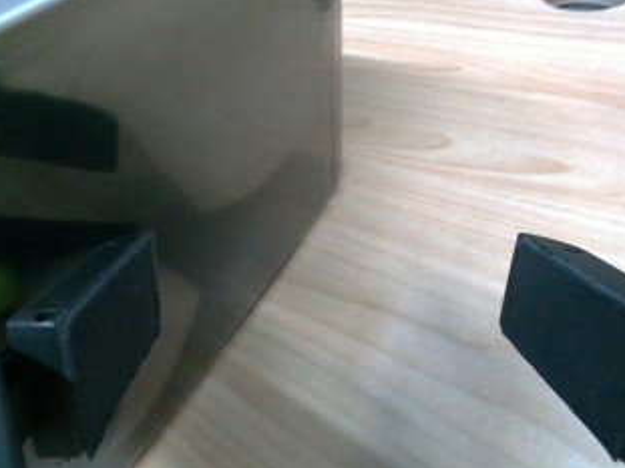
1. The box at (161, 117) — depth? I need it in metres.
0.089 metres
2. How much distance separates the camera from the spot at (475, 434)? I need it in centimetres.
12.9 centimetres
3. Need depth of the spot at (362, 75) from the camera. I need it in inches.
10.3 inches
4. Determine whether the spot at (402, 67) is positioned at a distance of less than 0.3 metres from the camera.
yes
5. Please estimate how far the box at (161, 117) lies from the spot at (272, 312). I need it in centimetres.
9.5 centimetres
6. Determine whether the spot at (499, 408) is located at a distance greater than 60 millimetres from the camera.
yes
